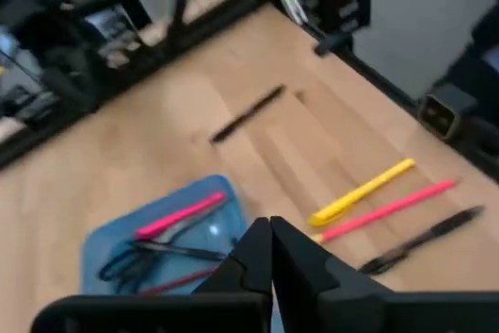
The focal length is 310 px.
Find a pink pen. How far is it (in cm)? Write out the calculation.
Location: (148, 232)
Edges: (138, 238), (224, 192)
Size in pixels = √((224 - 138)² + (238 - 192)²) = 98 px
Actual size ≈ 13.2 cm
Distance from the camera = focal length × actual size / size in pixels = 310 × 13.2 / 98 = 41.8 cm
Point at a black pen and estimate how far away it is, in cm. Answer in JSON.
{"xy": [378, 265], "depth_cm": 30.6}
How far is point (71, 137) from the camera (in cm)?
60.4
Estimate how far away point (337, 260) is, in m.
0.072
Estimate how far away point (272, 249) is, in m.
0.083
